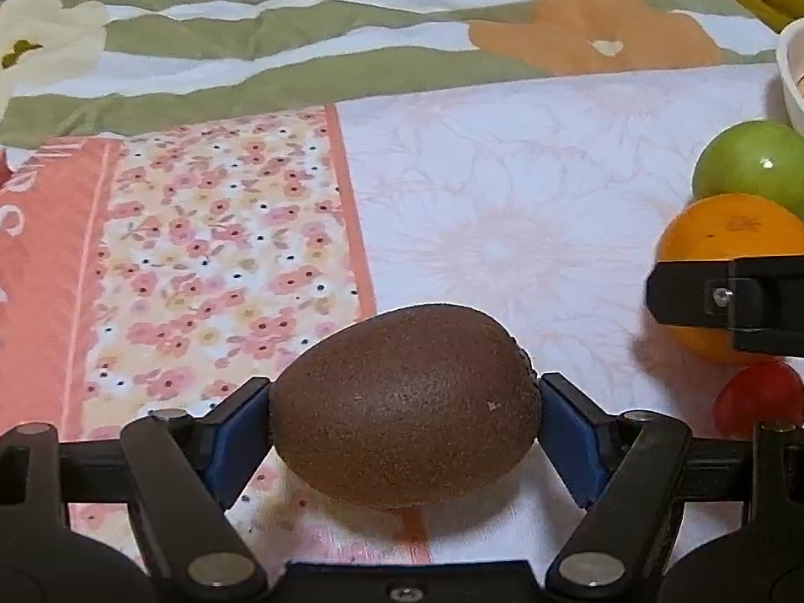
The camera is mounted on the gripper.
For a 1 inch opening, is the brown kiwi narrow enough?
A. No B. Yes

A. No

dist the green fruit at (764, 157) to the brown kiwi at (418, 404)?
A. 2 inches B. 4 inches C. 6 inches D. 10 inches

C. 6 inches

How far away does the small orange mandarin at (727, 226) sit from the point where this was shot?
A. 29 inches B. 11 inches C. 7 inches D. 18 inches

C. 7 inches

